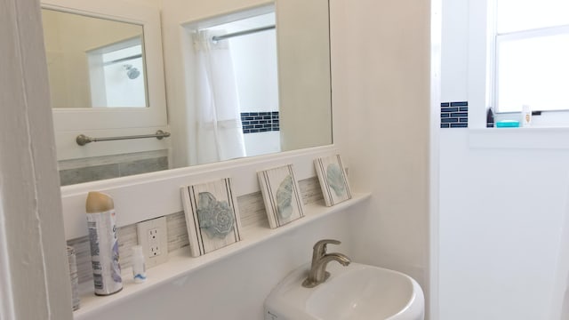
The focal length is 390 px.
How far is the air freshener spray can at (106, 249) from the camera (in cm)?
73.5
